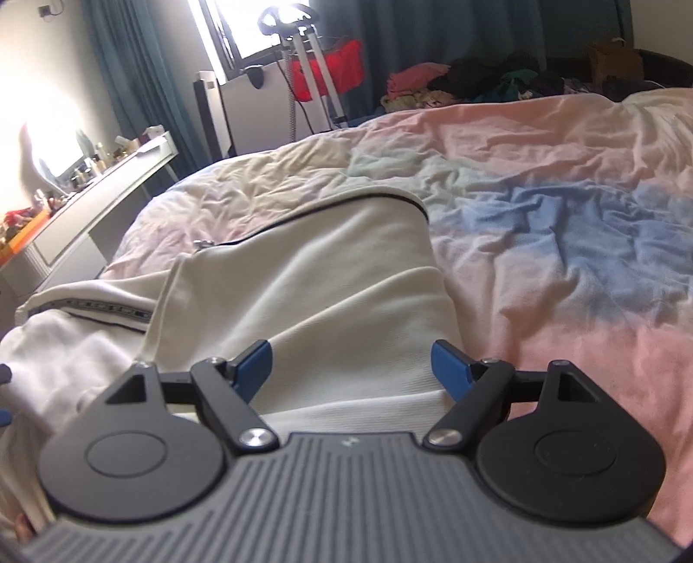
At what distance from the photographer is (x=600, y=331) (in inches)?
7.97

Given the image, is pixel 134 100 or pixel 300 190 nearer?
pixel 300 190

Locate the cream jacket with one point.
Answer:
(302, 277)

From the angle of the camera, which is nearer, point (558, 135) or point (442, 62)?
point (558, 135)

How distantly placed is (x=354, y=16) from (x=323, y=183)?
1.272m

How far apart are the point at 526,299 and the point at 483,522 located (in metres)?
0.244

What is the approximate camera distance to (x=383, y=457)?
5.3 centimetres

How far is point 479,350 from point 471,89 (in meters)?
1.251

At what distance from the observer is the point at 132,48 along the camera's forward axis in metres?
1.227

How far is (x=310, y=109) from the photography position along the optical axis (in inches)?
65.40

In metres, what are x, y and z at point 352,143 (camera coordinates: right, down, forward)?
(-0.001, -0.240, 0.568)

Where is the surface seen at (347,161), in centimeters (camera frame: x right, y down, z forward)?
(-1.0, -18.9, 52.5)

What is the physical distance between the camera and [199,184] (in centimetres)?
57.3

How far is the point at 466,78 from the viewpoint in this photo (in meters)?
1.133

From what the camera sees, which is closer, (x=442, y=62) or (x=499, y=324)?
(x=499, y=324)

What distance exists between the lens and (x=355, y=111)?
140.2cm

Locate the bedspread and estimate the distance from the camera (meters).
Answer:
(563,208), 0.313 meters

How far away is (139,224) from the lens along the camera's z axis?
546mm

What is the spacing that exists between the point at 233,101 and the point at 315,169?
1.536 m
